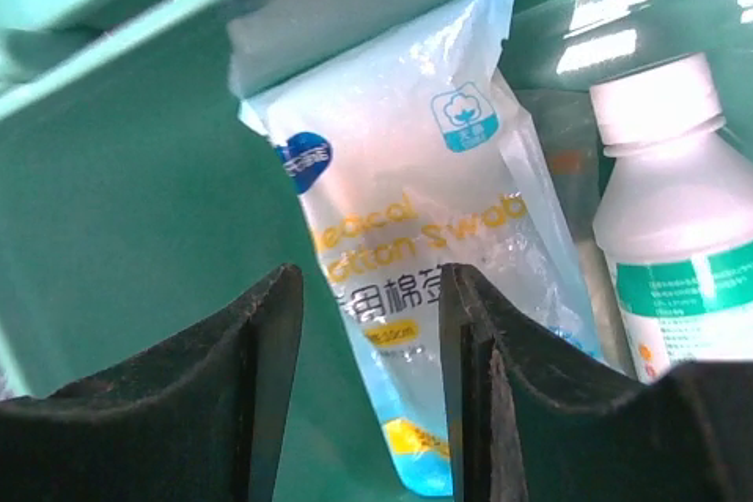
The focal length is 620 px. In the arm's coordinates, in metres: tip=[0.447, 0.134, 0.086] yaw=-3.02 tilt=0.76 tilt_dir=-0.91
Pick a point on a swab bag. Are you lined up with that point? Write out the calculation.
Swab bag: at (418, 169)
Going straight down, the gripper lands at: (412, 245)
Offset right in the picture ~ 0.003 m
Offset up in the picture ~ 0.023 m
Picture right, in the arm's axes = (cos(yaw), sin(yaw)) = (cos(-3.02), sin(-3.02)) = (-0.993, -0.121)
Picture up, in the arm's axes = (-sin(yaw), cos(yaw)) = (0.121, -0.993)
Move = offset right * picture right + offset up * picture up = 0.003 * (-0.993, -0.121) + 0.023 * (0.121, -0.993) = (0.000, -0.023) m
Goal = tip + move = (0.447, 0.134) + (0.000, -0.023) = (0.447, 0.111) m
Length of the move = sqrt(0.000**2 + (-0.023)**2) = 0.023 m
Lined up (within 0.02 m)? 0.023 >= 0.02, so no
